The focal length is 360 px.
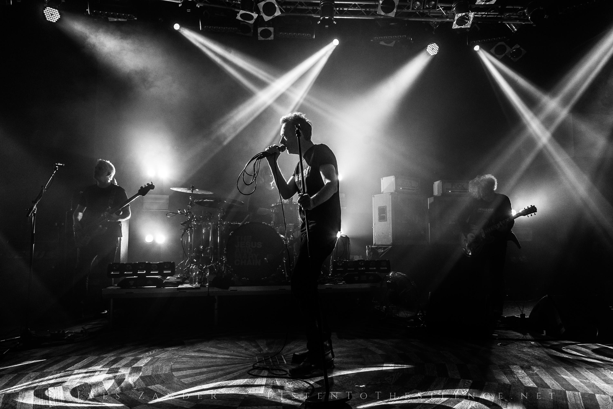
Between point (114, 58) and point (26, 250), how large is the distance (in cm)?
447

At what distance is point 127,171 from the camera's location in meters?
7.82

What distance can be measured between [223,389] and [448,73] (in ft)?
29.4

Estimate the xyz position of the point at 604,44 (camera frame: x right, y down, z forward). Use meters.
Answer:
(5.88, -3.15, 7.14)

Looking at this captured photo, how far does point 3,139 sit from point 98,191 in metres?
3.28

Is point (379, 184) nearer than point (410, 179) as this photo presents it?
No

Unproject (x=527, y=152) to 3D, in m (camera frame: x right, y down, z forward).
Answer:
(4.96, -1.16, 8.12)

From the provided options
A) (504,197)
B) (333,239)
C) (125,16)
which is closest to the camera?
(333,239)

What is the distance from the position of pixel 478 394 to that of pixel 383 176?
7104 mm

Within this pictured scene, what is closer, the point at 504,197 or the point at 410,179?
the point at 504,197

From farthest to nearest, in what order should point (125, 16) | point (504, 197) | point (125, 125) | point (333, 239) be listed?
point (125, 125), point (125, 16), point (504, 197), point (333, 239)

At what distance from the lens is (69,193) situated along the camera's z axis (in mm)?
7090

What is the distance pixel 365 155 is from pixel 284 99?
2422mm

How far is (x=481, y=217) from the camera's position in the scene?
470 centimetres

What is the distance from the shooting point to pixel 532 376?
8.75ft

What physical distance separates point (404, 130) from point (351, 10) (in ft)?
10.6

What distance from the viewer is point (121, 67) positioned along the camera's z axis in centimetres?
792

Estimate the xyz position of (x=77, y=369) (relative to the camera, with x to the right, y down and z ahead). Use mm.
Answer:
(-1810, 1297, 2861)

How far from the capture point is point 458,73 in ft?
29.3

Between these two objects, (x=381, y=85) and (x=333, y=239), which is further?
(x=381, y=85)

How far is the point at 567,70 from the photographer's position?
305 inches

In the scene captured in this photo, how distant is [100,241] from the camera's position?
509 cm

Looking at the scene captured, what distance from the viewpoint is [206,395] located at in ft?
7.55
